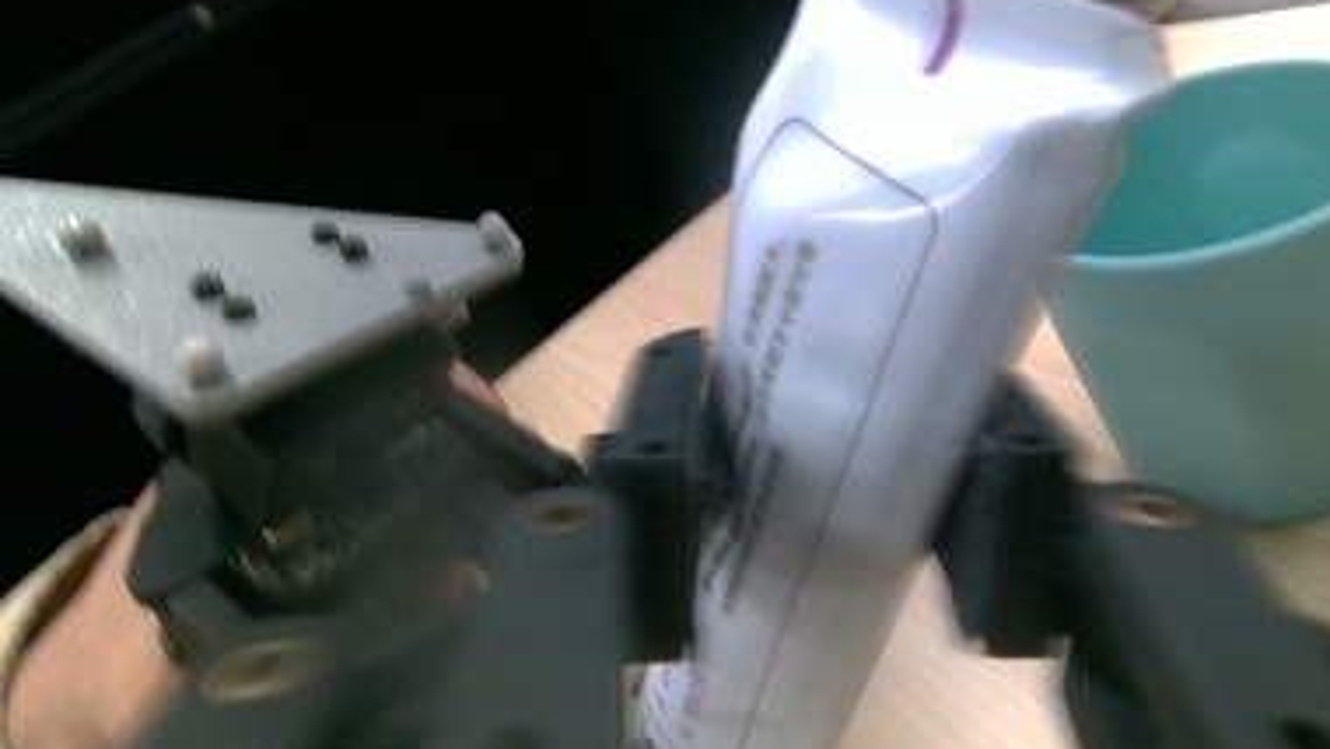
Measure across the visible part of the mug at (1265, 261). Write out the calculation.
True size ≈ 12.1 cm
Endpoints: (1265, 64), (1265, 519)
Size in pixels = 519 - 64 = 455 px
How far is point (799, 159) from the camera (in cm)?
7.6
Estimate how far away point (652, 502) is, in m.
0.076
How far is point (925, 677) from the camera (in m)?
0.222
